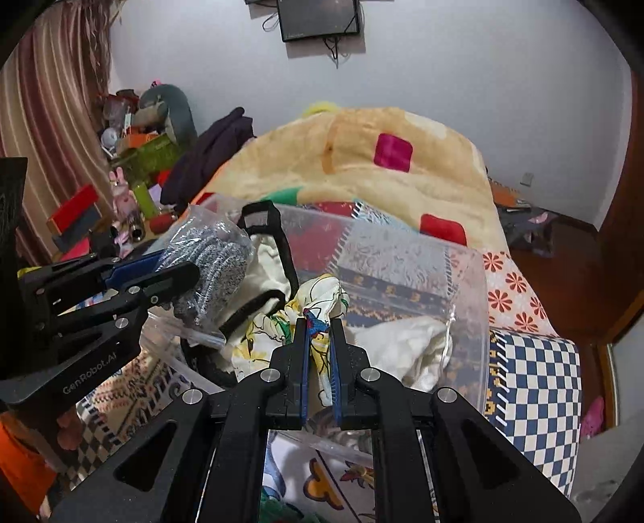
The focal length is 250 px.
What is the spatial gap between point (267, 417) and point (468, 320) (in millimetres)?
141

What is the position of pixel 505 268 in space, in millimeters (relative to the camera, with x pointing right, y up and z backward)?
(296, -3, -301)

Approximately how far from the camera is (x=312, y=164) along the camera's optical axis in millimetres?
542

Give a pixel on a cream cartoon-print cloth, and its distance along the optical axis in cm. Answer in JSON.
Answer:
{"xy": [322, 294], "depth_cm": 13.3}

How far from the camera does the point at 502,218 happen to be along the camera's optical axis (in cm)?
93.8

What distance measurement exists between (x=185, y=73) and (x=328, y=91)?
99.2 cm

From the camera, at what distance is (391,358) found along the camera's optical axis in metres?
0.13

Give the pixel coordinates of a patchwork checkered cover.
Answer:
(535, 386)

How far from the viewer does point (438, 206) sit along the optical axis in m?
0.43

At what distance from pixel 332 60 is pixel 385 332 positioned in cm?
138.0

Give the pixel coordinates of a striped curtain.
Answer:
[52, 121]

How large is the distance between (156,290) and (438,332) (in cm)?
17.0

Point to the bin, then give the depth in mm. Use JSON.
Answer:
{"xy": [471, 290], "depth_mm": 155}

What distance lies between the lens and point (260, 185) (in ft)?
1.82

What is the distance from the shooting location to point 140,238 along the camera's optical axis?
762mm

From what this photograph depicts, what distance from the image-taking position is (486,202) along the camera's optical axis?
45.6cm

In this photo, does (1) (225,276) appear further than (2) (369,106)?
No

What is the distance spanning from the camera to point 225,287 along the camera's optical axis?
0.542ft

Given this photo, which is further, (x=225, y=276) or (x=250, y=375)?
(x=225, y=276)

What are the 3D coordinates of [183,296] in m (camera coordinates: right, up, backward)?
(-0.086, -0.019, -0.148)

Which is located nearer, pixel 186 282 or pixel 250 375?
pixel 250 375
